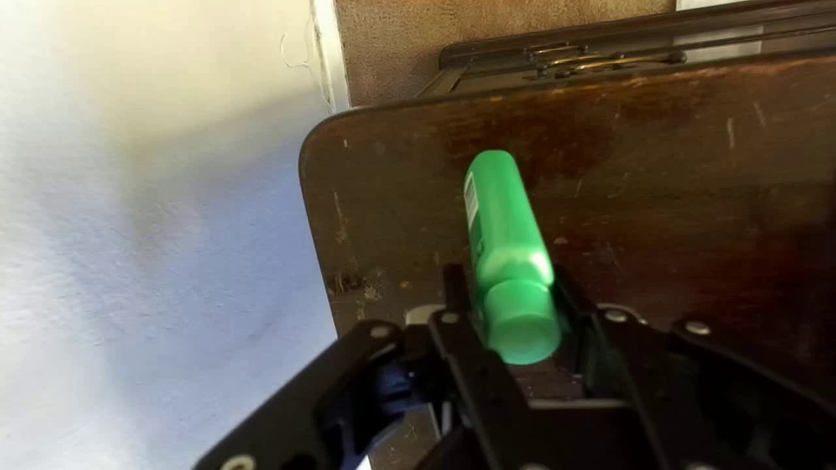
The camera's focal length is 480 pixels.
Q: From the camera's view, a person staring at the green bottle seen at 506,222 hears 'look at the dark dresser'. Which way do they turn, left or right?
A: Right
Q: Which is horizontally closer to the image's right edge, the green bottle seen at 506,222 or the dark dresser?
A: The dark dresser
